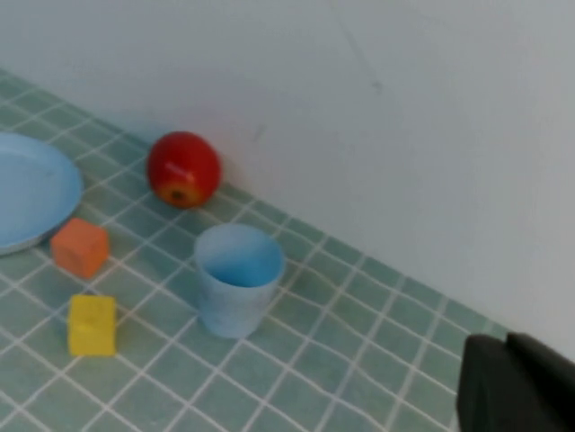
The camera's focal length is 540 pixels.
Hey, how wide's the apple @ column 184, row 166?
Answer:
8.1 centimeters
